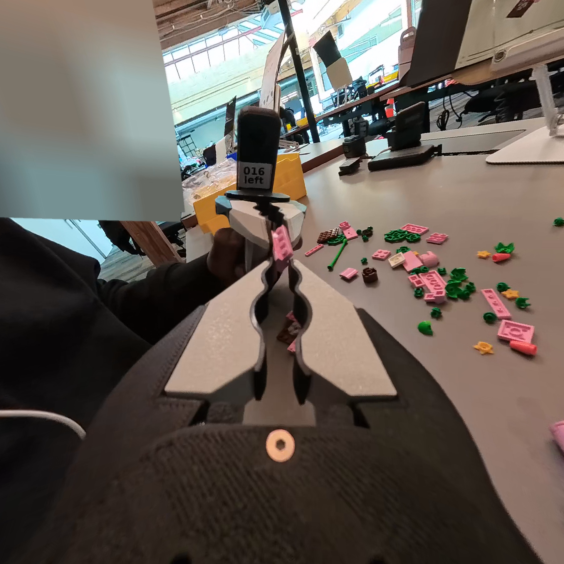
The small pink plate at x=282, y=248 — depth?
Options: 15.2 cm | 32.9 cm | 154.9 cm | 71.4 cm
15.2 cm
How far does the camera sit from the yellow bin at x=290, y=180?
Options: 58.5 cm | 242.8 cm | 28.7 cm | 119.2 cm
58.5 cm
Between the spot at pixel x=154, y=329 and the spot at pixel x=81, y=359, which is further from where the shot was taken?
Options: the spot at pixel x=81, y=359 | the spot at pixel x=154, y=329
the spot at pixel x=154, y=329
